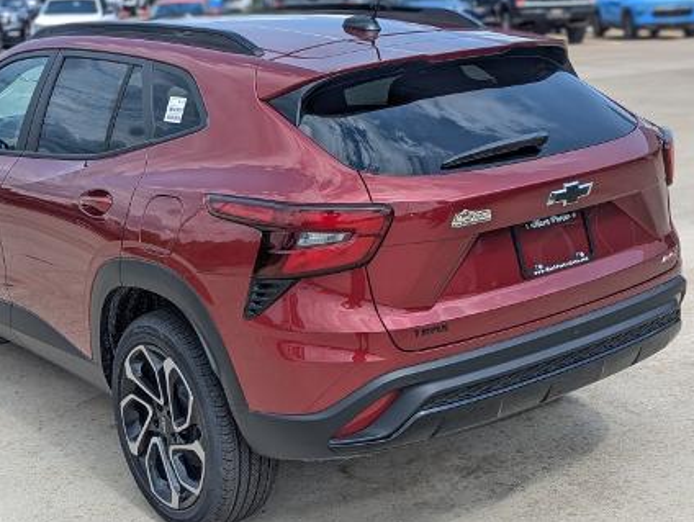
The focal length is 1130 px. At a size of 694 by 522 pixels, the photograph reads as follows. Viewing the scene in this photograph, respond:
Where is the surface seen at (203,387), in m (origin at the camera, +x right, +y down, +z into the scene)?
(-0.45, 0.40, 3.58)

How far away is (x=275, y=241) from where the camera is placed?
3.28m

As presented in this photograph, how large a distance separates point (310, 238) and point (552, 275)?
0.85 metres

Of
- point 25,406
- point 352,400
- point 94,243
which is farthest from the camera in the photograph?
point 25,406

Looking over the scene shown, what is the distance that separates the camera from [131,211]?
378 centimetres

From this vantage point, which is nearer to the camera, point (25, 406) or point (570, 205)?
point (570, 205)

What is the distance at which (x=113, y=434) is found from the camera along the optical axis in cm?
471

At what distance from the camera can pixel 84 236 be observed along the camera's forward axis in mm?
4026

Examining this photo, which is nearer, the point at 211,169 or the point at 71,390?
the point at 211,169

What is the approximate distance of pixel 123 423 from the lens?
13.3ft

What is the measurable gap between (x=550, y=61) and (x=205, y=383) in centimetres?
171

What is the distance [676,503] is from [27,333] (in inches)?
103

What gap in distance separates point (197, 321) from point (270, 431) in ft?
1.37

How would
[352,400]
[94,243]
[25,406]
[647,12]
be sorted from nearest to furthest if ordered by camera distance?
[352,400]
[94,243]
[25,406]
[647,12]

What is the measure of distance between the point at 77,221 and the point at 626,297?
194 centimetres

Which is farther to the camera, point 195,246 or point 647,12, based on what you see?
point 647,12

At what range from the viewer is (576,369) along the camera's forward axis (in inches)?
145

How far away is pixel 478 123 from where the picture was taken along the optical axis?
11.8 ft

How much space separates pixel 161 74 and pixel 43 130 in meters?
0.71

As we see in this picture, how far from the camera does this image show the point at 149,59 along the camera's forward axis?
408 cm

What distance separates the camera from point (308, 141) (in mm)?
3420

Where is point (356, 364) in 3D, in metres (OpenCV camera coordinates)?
(0.03, 0.30, 3.27)

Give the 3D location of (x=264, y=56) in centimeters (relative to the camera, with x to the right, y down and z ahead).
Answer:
(-28, -68, 376)
